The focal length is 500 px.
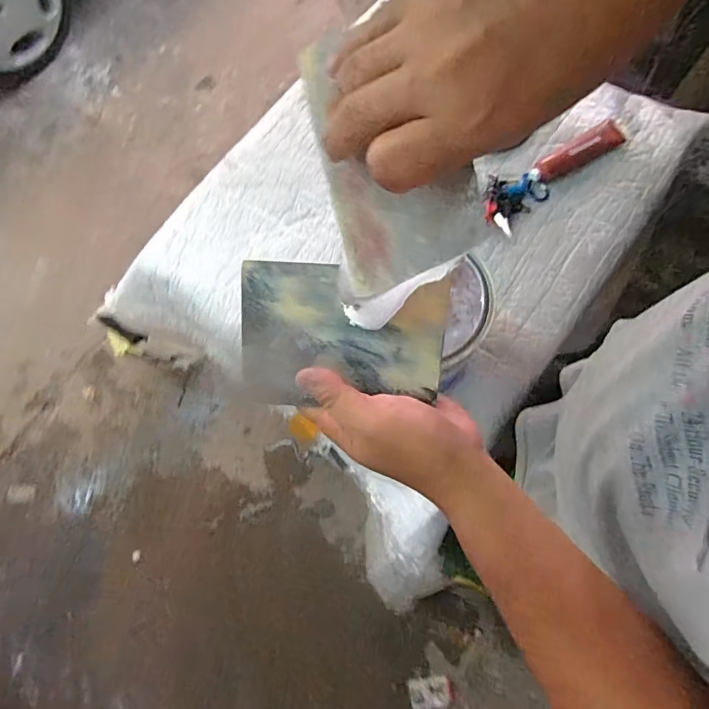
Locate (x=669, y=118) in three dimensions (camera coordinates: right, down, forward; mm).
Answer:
(530, -398, 842)

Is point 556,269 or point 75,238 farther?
point 75,238

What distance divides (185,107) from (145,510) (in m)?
1.46

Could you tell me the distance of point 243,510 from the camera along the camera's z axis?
4.540 feet

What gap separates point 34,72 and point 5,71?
3.78 inches

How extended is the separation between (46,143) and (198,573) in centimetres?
159.7

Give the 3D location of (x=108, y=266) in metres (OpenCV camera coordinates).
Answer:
(-0.830, -0.296, 1.655)

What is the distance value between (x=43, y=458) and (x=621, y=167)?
5.441 ft

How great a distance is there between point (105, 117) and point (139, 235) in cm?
56.3

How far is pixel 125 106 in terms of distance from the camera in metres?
1.86

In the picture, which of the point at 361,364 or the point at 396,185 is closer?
the point at 396,185

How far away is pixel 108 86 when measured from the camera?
1.86m

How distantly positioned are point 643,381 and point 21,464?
167.4 cm

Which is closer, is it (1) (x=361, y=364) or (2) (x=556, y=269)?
(1) (x=361, y=364)

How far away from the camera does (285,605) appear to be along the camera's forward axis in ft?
4.75

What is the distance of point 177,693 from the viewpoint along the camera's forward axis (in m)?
1.36

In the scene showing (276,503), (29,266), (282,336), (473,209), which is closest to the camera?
(473,209)

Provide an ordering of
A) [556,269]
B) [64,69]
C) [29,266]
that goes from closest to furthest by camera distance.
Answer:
[556,269]
[29,266]
[64,69]

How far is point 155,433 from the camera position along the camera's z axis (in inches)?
59.41

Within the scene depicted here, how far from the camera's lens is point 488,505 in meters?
0.31

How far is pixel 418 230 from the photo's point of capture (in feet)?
0.86

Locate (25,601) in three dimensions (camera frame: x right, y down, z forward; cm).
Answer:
(-93.6, 70.1, 142.3)

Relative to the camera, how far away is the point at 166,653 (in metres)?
1.38
